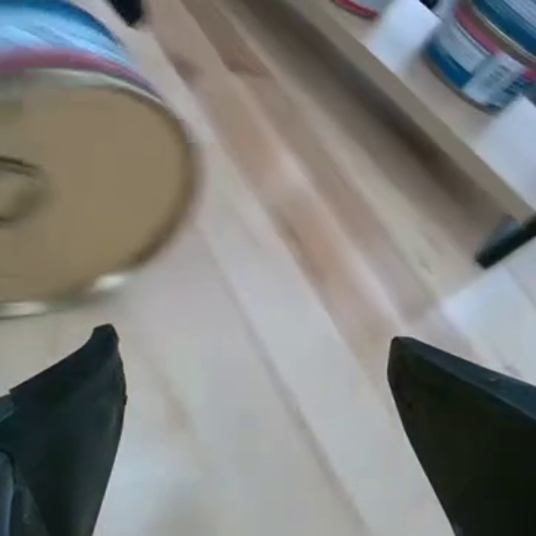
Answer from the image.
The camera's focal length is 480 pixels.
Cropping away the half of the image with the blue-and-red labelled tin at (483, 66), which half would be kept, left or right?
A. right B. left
B
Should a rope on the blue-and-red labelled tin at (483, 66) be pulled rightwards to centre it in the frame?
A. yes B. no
B
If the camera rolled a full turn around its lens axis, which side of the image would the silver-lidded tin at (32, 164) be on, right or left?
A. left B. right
A
